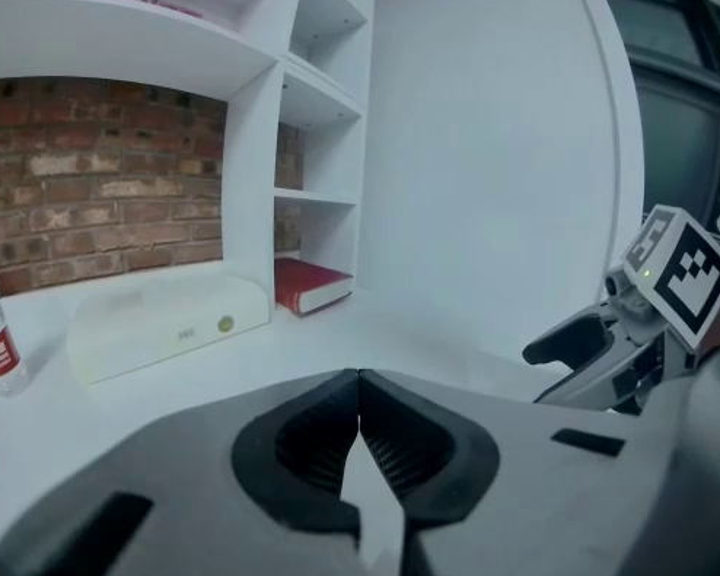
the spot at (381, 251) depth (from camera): 947 millimetres
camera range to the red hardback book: 496 millimetres
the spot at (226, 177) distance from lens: 438 millimetres
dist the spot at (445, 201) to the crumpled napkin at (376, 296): Can't see any crumpled napkin
